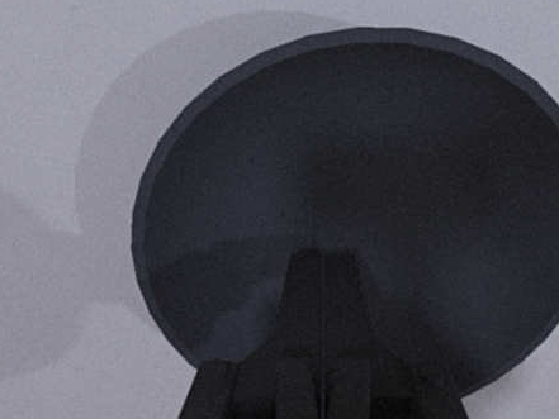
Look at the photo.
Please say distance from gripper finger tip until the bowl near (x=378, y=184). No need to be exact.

3 centimetres.

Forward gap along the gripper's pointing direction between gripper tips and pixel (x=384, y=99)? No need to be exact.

1 centimetre.

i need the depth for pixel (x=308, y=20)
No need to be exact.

11 centimetres.

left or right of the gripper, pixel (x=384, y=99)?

Right.

